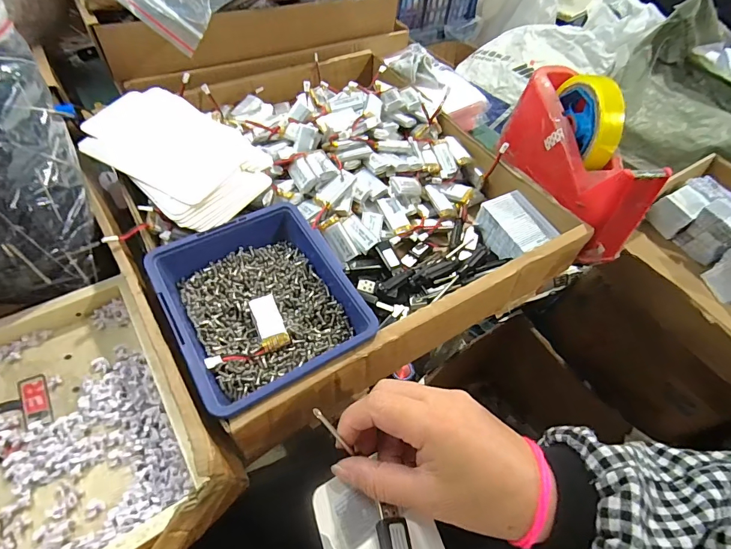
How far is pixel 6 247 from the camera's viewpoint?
0.276 meters

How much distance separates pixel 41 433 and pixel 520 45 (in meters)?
1.334

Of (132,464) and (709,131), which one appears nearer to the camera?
(132,464)

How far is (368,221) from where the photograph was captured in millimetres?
382

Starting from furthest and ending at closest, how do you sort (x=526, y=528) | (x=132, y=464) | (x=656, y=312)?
(x=656, y=312), (x=132, y=464), (x=526, y=528)

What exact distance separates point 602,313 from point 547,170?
424 millimetres

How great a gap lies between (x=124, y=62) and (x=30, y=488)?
40.8cm

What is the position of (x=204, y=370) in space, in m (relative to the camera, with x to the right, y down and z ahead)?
(-0.102, 0.061, 0.253)

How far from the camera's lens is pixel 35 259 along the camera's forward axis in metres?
0.292

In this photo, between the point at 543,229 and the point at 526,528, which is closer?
the point at 526,528

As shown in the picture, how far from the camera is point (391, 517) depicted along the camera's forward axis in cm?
22.6

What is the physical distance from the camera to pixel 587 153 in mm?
383

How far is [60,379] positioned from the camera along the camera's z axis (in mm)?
289

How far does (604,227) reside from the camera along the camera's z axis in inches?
14.22

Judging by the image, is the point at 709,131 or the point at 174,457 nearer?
the point at 174,457

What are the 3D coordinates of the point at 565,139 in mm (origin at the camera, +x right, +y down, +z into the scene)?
(195, -132, 391)

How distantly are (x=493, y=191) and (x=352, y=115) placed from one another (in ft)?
0.562

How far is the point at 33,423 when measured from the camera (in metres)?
0.269

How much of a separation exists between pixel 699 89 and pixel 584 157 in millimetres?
970

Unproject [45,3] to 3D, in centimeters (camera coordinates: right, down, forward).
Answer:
(-36.6, -31.0, 45.7)

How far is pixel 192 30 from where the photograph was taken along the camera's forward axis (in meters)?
0.371

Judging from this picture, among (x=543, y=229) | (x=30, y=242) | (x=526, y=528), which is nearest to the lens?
(x=526, y=528)

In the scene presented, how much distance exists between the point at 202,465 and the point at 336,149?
294 millimetres
